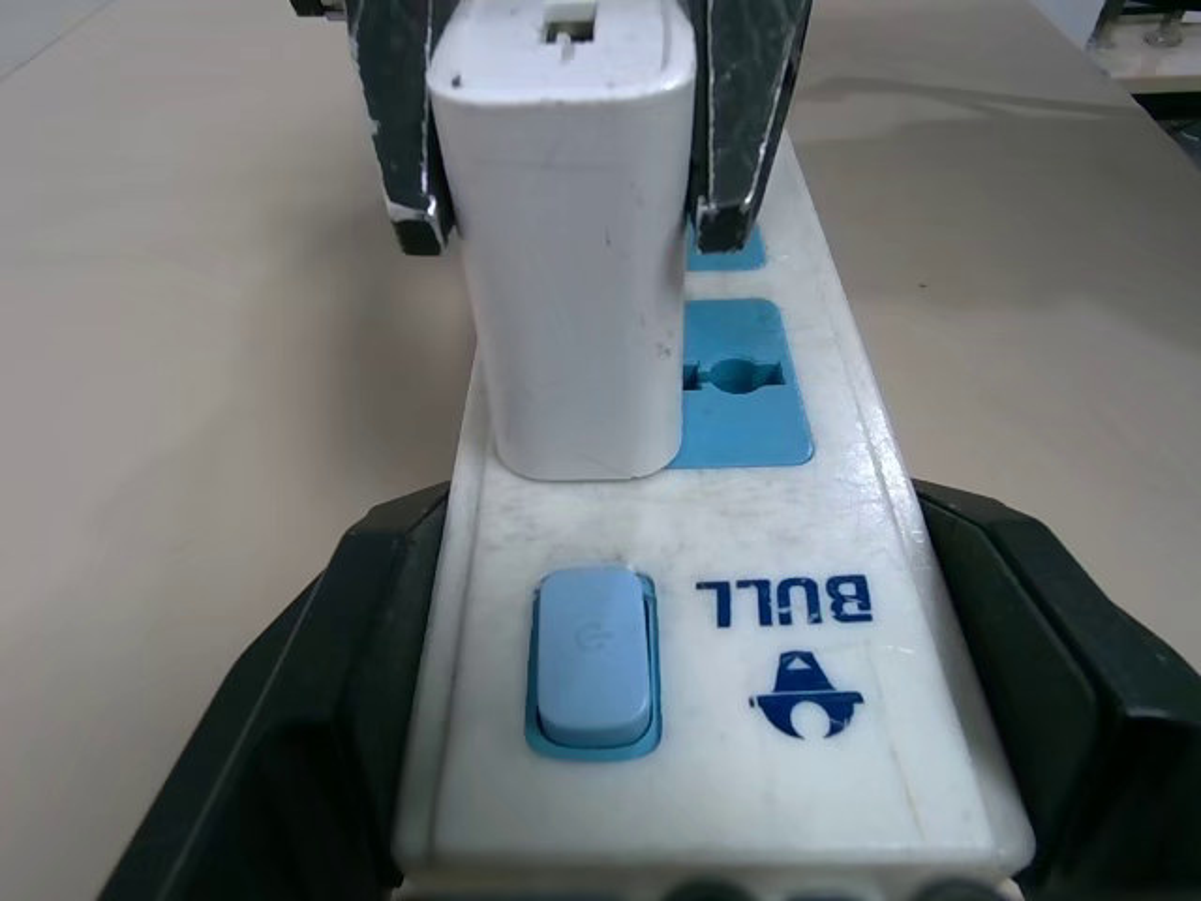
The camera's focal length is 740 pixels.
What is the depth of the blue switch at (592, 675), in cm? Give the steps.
Actual size ≈ 1.8 cm
Edges: (589, 567), (595, 747)
Apparent size = √((595 - 589)² + (747 - 567)²) = 180 px
Depth = focal length · actual size / apparent size = 740 · 1.8 / 180 = 7.4 cm
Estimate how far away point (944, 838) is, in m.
0.064
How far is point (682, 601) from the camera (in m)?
0.079
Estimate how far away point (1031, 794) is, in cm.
6.6
